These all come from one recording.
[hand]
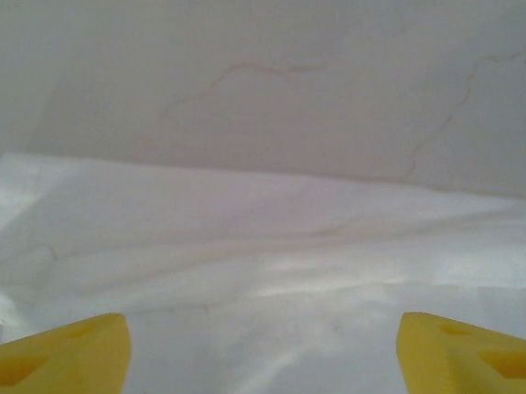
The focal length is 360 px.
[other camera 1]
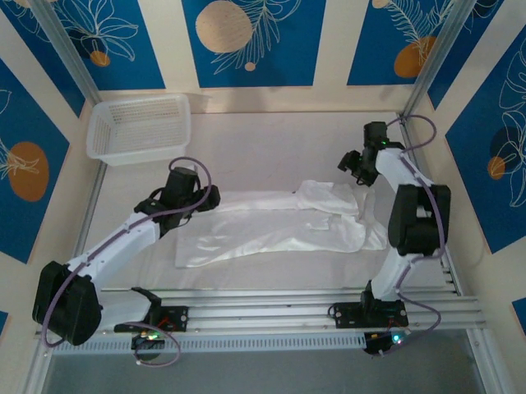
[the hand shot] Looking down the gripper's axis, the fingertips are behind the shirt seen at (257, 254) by 5 inches.
